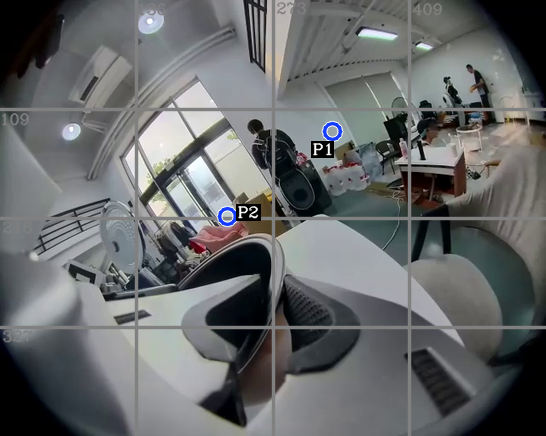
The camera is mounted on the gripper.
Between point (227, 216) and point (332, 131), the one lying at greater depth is point (227, 216).
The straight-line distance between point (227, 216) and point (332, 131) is 331 cm.
